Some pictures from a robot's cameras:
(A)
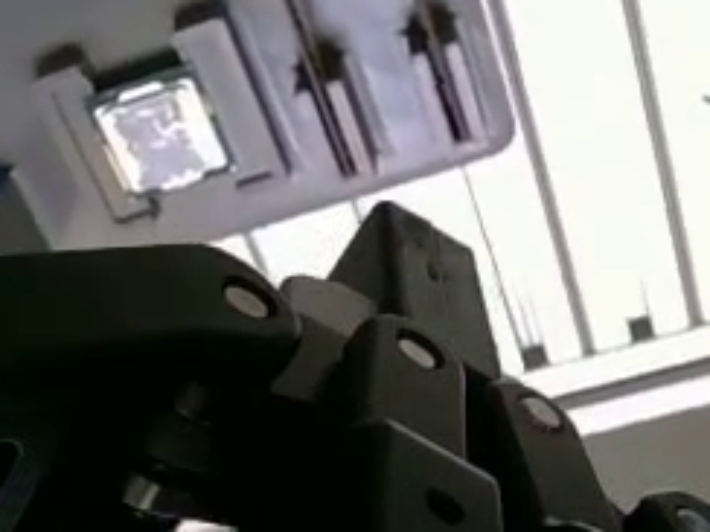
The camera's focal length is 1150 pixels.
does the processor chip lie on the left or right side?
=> left
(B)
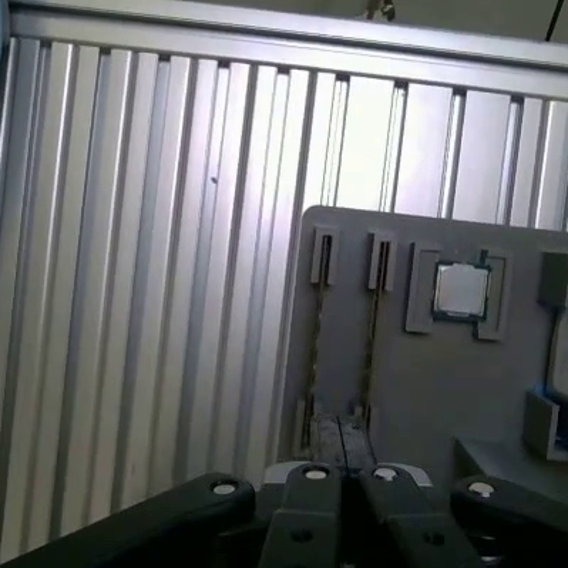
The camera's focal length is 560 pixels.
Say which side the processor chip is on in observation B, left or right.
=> right
